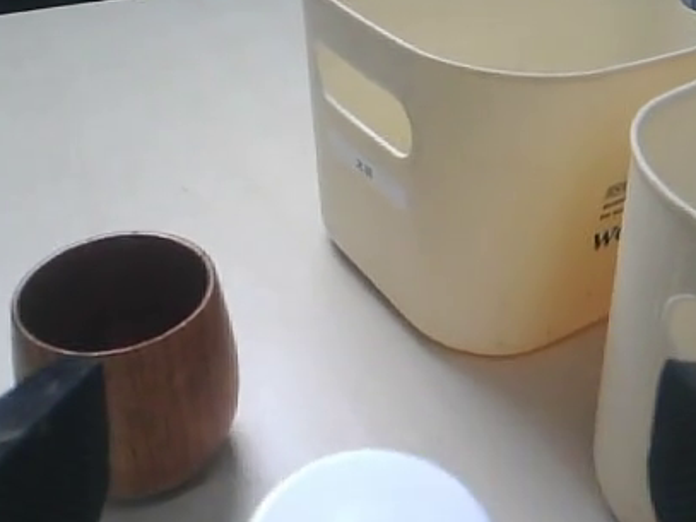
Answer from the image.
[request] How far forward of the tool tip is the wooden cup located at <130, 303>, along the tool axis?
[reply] 7.5 inches.
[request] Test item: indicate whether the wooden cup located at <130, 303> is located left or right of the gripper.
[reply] Left.
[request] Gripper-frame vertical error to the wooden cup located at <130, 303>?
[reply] Down by 3.2 inches.
